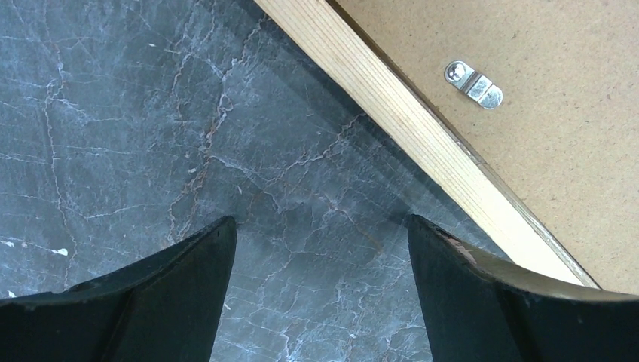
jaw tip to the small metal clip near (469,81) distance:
8.3 centimetres
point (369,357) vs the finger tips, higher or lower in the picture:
lower
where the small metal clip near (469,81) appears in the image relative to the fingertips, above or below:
above
